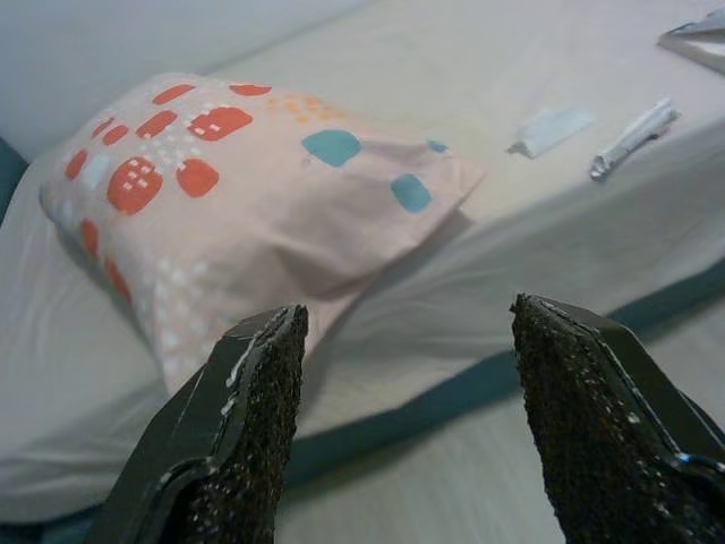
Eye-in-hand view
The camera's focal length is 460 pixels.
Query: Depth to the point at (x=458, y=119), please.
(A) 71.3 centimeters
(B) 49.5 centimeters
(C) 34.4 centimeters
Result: A
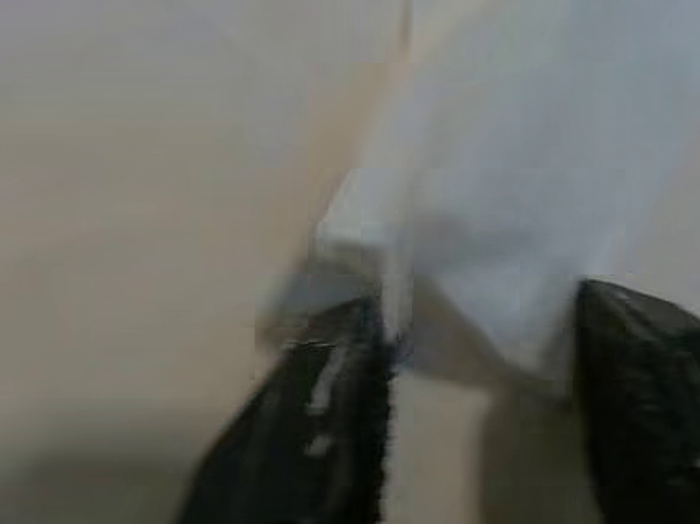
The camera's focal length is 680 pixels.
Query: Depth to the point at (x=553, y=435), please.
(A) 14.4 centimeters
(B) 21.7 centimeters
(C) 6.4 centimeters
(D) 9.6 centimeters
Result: D
